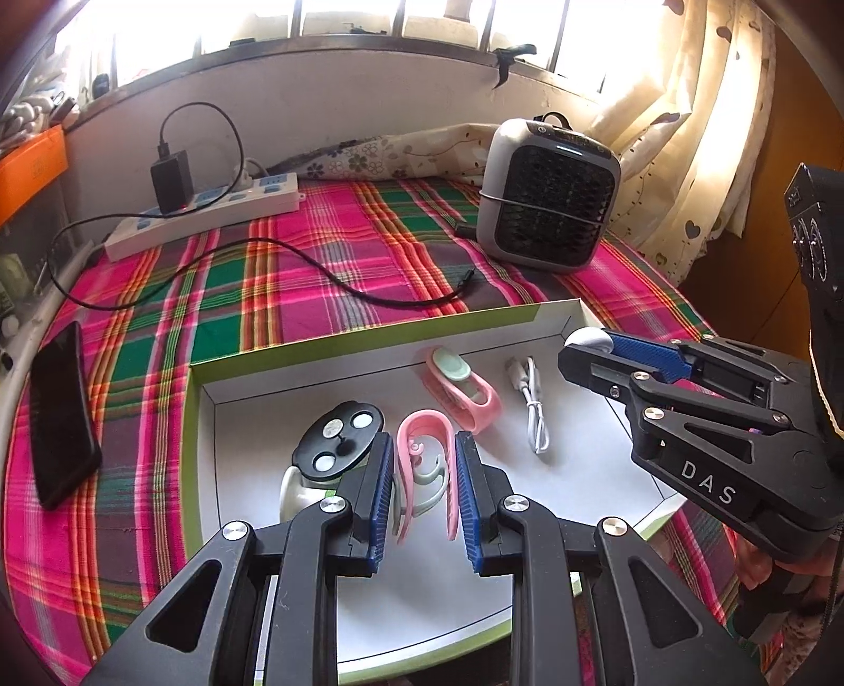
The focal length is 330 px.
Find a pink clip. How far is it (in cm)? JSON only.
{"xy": [479, 410], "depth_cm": 15.5}
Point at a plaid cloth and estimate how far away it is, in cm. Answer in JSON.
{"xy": [388, 225], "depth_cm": 31.2}
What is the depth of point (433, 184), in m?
0.407
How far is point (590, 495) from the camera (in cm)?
15.0
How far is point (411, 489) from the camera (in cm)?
10.5
